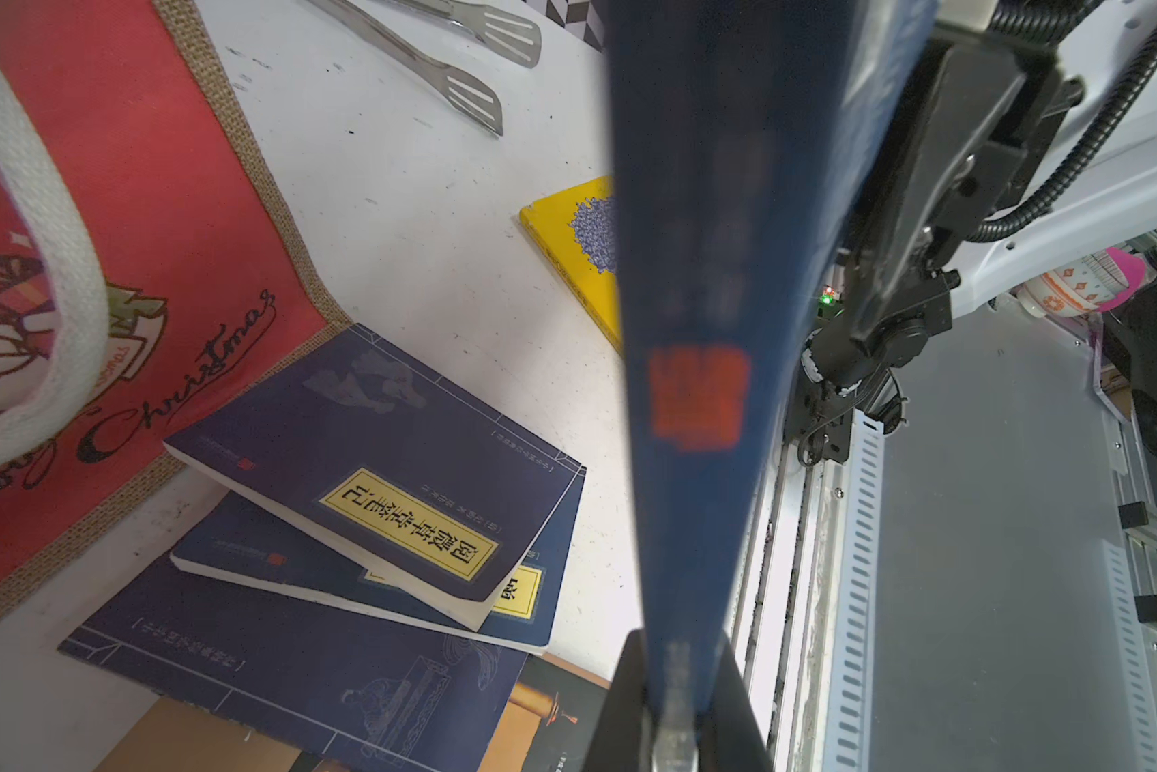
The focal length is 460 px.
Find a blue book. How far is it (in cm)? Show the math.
Position in the image: (357, 445)
Opposite edges: (259, 384), (525, 553)
Apparent size = sqrt((525 - 259)^2 + (553 - 384)^2) = 315 px
Actual size ≈ 19.5 cm
Depth = focal length * actual size / apparent size = 460 * 19.5 / 315 = 28.5 cm
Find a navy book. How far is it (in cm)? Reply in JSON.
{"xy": [243, 547], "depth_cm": 24.2}
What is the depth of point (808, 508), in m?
0.43
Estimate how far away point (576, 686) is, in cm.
28.9
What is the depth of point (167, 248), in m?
0.19
